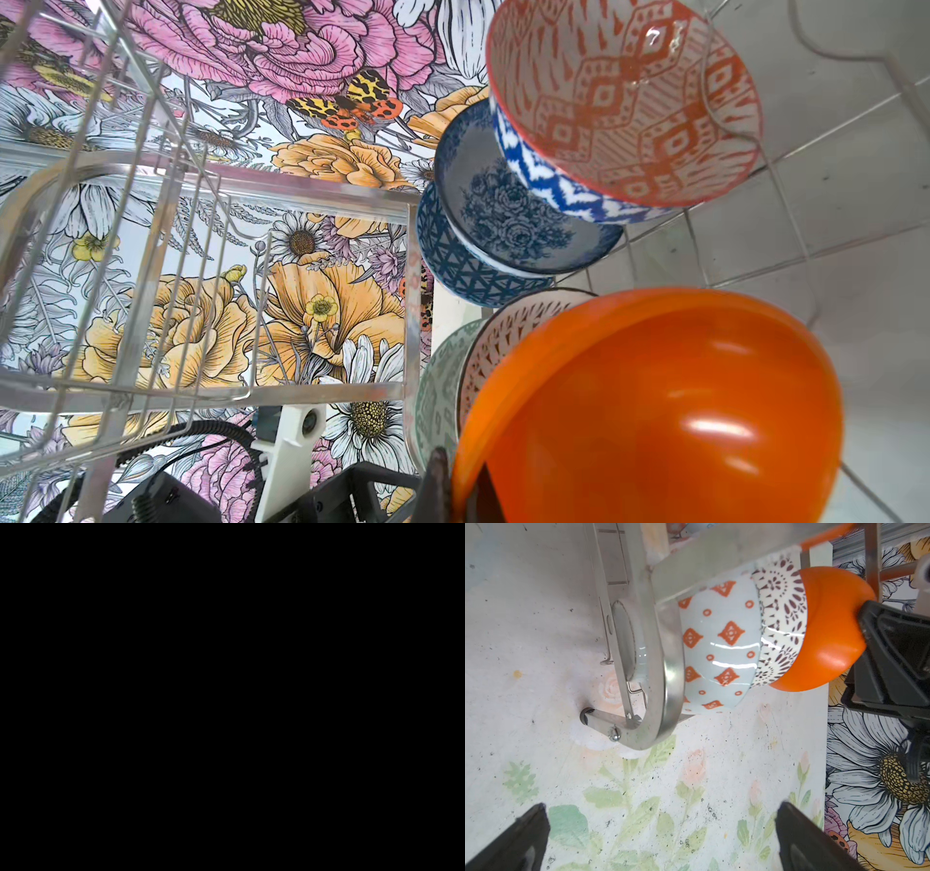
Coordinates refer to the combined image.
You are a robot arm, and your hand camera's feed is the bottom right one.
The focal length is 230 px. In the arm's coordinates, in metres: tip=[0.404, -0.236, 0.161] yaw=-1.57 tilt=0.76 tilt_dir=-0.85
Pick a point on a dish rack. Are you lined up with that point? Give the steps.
Dish rack: at (658, 636)
Where the gripper would land if lowered straight down: (566, 746)
Error right in the image ≈ -0.005 m, ignoring height (the point only appears right of the landing spot because of the viewpoint)
Error up in the image ≈ 0.068 m
Image right, in the arm's axes = (cos(yaw), sin(yaw)) = (cos(-1.57), sin(-1.57)) = (0.001, -1.000)
Image up, in the arm's axes = (-sin(yaw), cos(yaw)) = (1.000, 0.001)
Move = error right * image right + error up * image up = -0.005 * (0.001, -1.000) + 0.068 * (1.000, 0.001) = (0.068, 0.005) m
Target = tip + move = (0.404, -0.236) + (0.068, 0.005) = (0.472, -0.231) m
Distance to move = sqrt(0.068^2 + 0.005^2) = 0.068 m
Lined up (within 0.02 m)? 0.068 >= 0.02, so no
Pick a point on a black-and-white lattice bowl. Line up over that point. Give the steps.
Black-and-white lattice bowl: at (780, 622)
Where the gripper would land if lowered straight down: (566, 746)
Error right in the image ≈ 0.092 m
Error up in the image ≈ 0.089 m
Image right, in the arm's axes = (cos(yaw), sin(yaw)) = (cos(-1.57), sin(-1.57)) = (0.001, -1.000)
Image up, in the arm's axes = (-sin(yaw), cos(yaw)) = (1.000, 0.001)
Move = error right * image right + error up * image up = 0.092 * (0.001, -1.000) + 0.089 * (1.000, 0.001) = (0.089, -0.092) m
Target = tip + move = (0.404, -0.236) + (0.089, -0.092) = (0.493, -0.328) m
Distance to move = sqrt(0.089^2 + (-0.092)^2) = 0.128 m
Lined up already (within 0.02 m)? 0.128 >= 0.02, so no
